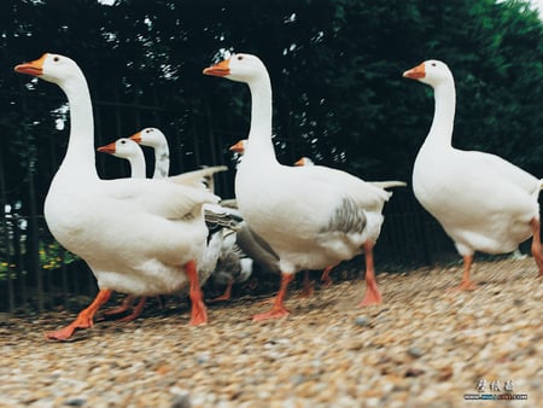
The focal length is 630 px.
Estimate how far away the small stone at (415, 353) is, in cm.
287.5
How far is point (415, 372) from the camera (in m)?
2.56
